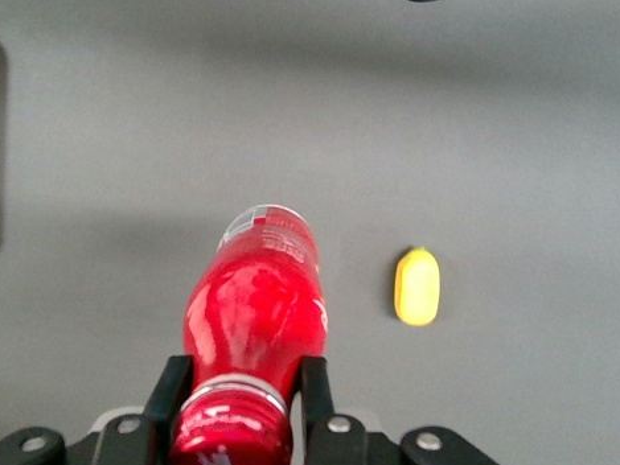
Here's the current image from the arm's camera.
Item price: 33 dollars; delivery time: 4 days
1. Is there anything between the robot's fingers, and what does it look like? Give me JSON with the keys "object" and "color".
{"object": "bottle", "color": "red"}
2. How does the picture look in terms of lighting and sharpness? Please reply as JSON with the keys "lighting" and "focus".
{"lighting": "soft indoor light with faint shadows", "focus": "slightly soft and grainy"}
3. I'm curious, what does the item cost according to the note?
33 dollars
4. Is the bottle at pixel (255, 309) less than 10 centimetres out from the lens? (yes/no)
No.
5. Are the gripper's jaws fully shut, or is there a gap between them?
Partly open, with a gap
